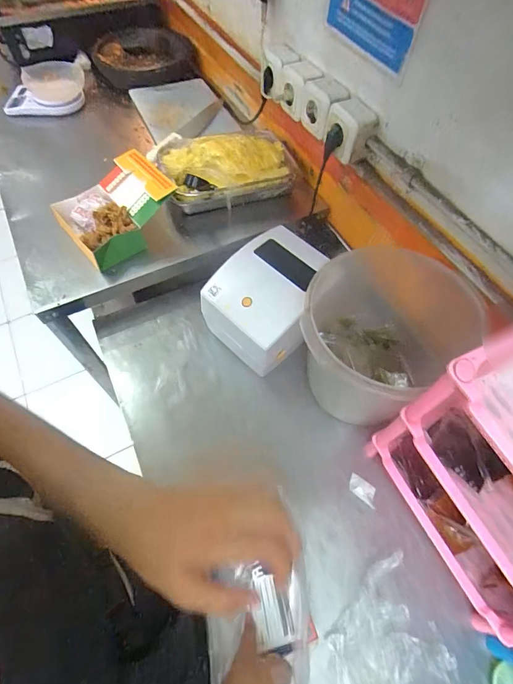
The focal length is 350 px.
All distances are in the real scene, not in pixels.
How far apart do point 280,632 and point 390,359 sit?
51.5 cm

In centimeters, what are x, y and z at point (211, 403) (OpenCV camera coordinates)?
(-8.8, 12.1, 70.0)

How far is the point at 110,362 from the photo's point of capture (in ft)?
2.31

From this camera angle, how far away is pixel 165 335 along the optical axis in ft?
2.42

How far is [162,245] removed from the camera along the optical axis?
2.463 feet

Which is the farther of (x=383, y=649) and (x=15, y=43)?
(x=15, y=43)

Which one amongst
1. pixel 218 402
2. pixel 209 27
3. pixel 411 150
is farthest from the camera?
pixel 209 27

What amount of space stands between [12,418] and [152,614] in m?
0.23

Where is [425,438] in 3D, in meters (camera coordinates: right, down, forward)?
(0.217, 0.123, 0.455)

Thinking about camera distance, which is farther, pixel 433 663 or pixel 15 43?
pixel 15 43

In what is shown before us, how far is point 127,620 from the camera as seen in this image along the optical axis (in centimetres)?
32.4

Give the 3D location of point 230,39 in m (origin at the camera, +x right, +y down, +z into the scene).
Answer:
(-0.062, -0.716, 0.840)

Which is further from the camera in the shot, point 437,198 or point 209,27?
point 209,27

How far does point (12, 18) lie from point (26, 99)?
21.5 cm

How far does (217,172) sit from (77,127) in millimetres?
483

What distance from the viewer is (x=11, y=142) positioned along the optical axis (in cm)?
94.9

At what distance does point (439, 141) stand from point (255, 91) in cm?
54.6

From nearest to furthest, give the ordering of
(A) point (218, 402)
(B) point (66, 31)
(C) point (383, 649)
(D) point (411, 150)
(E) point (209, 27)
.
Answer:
1. (C) point (383, 649)
2. (D) point (411, 150)
3. (A) point (218, 402)
4. (E) point (209, 27)
5. (B) point (66, 31)

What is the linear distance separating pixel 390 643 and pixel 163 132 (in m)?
1.17

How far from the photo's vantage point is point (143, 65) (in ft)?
3.18

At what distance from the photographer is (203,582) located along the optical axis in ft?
0.86

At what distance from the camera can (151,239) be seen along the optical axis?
0.74 metres

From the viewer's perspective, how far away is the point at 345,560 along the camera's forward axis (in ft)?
1.85
